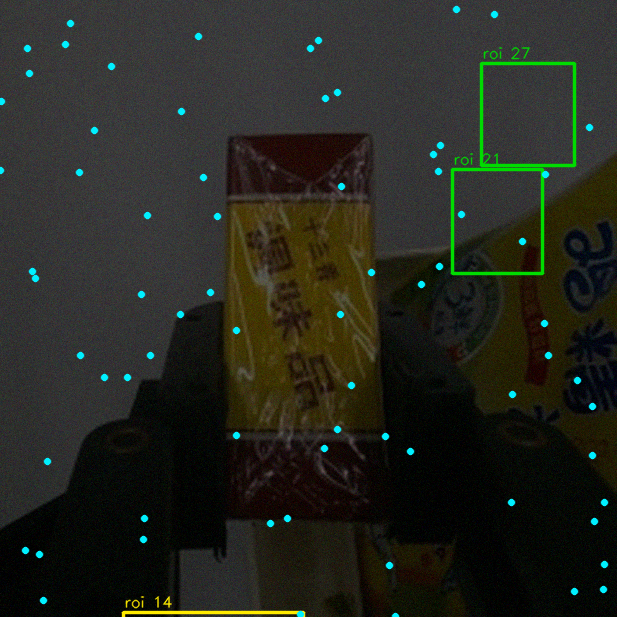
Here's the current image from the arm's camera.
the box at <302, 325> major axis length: 0.06 metres
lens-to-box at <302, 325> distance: 0.09 metres
